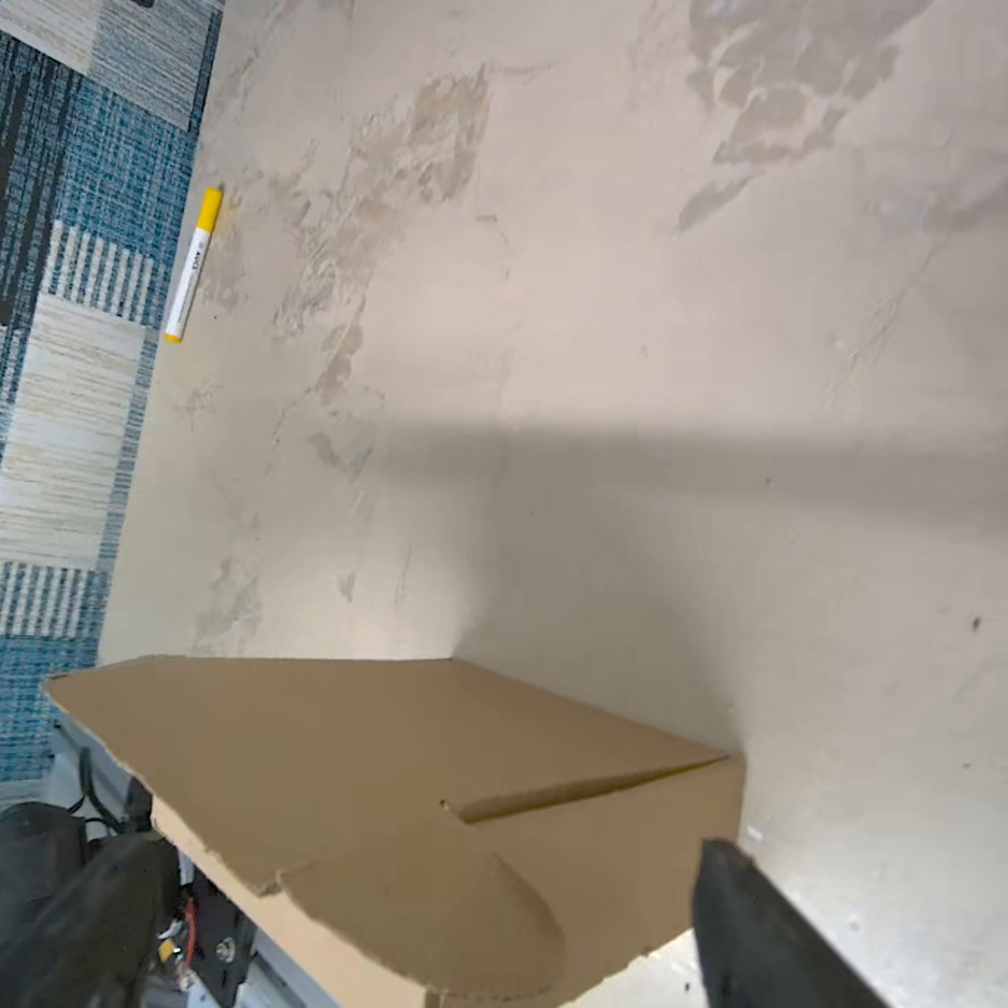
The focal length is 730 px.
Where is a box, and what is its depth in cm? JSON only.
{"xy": [406, 809], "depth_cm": 17.8}
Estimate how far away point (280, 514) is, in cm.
52.1
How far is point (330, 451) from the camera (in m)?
0.486
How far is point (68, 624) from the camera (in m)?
0.774
